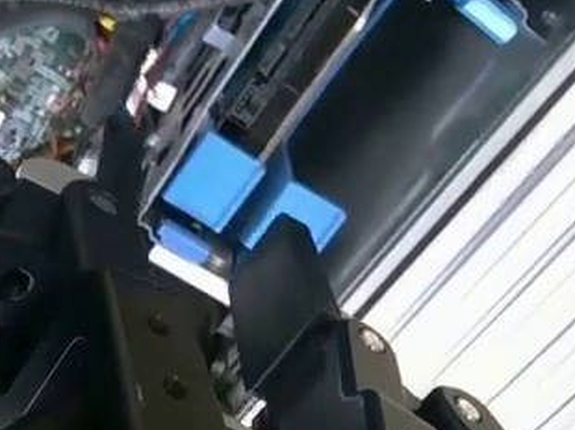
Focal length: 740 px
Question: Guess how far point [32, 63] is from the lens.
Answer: 33.4 cm

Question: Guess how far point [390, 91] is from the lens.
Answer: 30.1 cm

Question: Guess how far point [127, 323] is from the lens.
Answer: 8.5 cm

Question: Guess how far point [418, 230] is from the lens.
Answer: 22.4 cm

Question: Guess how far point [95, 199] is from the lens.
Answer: 11.6 cm

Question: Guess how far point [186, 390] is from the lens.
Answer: 8.2 cm

